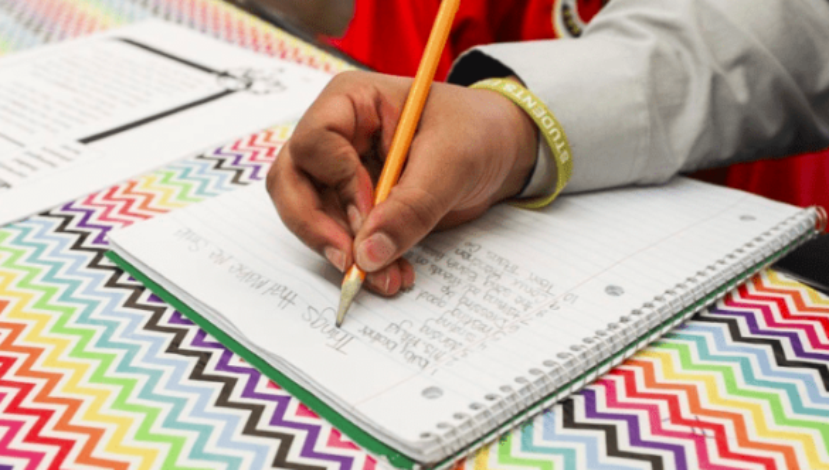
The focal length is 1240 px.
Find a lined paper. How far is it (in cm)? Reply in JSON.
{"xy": [457, 292], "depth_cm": 52.7}
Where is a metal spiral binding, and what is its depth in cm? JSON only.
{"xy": [619, 337], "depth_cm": 50.2}
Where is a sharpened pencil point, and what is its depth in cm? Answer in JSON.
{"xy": [349, 292], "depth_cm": 50.5}
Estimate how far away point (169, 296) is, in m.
0.534
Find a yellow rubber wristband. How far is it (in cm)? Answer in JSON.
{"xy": [543, 128], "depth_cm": 59.8}
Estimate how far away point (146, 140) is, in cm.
67.7
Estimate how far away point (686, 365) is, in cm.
50.6
